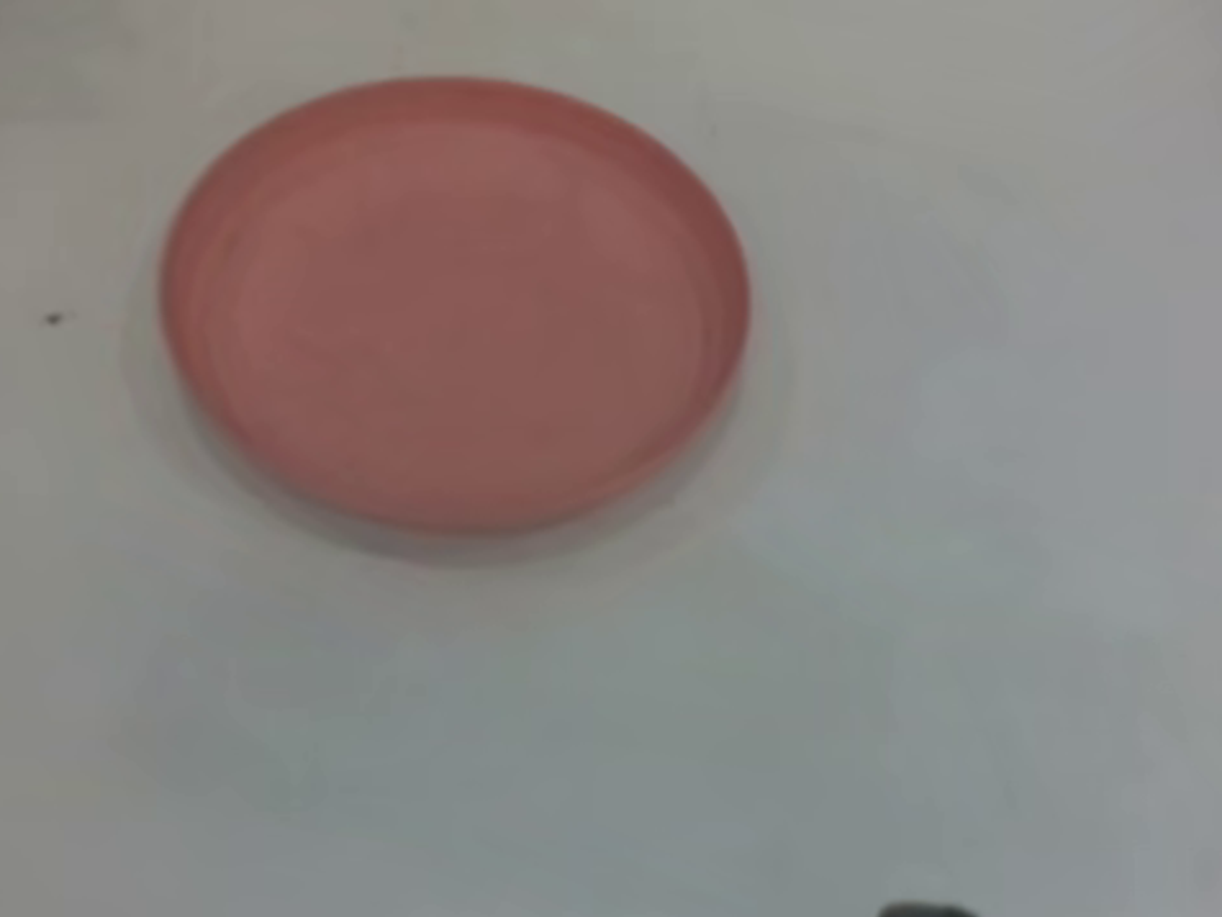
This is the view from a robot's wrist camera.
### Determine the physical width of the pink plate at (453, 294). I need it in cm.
Maybe 20.4 cm.

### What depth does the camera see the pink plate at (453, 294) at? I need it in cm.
About 55.9 cm from the camera.

